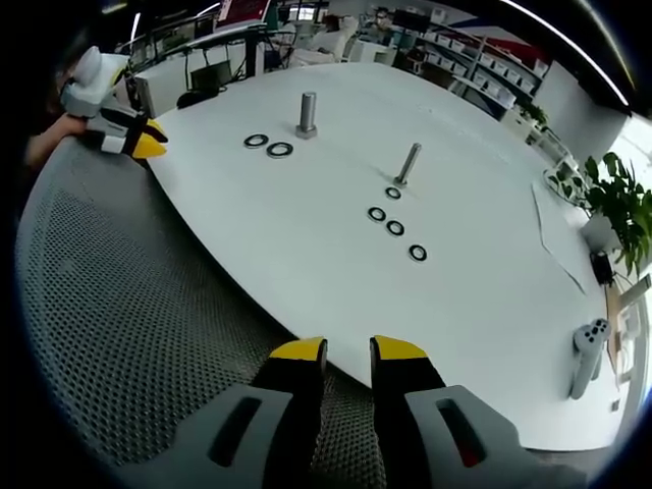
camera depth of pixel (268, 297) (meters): 0.160
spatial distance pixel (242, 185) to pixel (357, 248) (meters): 0.143
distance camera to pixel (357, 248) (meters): 0.197
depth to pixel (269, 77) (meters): 0.465
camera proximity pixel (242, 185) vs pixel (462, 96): pixel (242, 185)
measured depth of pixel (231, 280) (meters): 0.167
